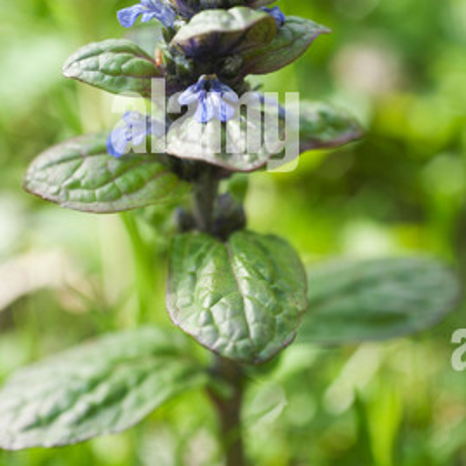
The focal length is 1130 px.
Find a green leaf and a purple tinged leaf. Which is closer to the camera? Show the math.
Green leaf: pixel (87, 392), depth: about 23.6 cm
Purple tinged leaf: pixel (225, 33), depth: about 21.2 cm
Compare the depths: 21.2 < 23.6
Closer to the camera: purple tinged leaf
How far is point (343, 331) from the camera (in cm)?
25.5
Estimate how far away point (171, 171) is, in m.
0.227
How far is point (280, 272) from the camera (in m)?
0.219
